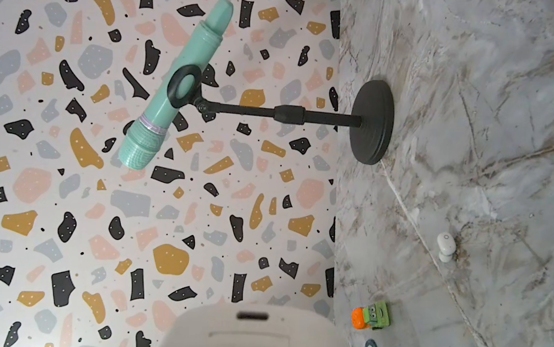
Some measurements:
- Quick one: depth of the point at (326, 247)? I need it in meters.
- I'd say 0.73 m.
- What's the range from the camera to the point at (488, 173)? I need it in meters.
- Maybe 0.31 m.
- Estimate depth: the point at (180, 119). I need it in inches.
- It's about 28 in away.
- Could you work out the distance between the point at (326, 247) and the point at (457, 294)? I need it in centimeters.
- roughly 40 cm
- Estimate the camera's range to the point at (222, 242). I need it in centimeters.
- Somewhere near 70 cm.
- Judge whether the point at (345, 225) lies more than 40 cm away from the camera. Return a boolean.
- True
